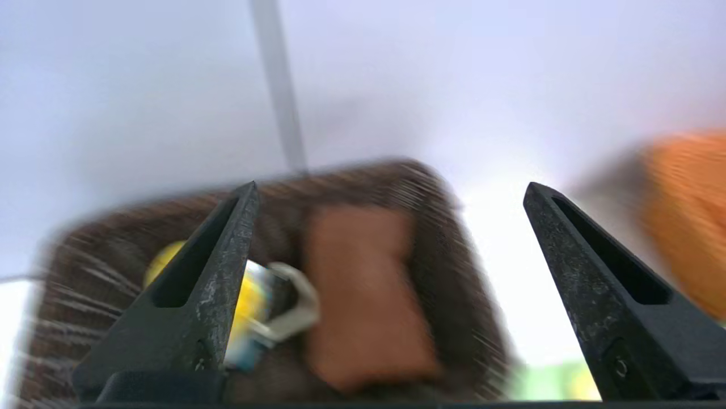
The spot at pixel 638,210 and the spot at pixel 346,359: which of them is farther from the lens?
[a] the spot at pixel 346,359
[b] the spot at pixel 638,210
[b] the spot at pixel 638,210
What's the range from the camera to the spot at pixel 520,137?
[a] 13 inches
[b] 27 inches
[a] 13 inches
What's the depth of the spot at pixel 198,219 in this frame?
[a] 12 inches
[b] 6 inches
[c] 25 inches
[a] 12 inches
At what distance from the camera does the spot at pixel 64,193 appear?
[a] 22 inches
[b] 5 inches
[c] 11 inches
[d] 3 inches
[c] 11 inches
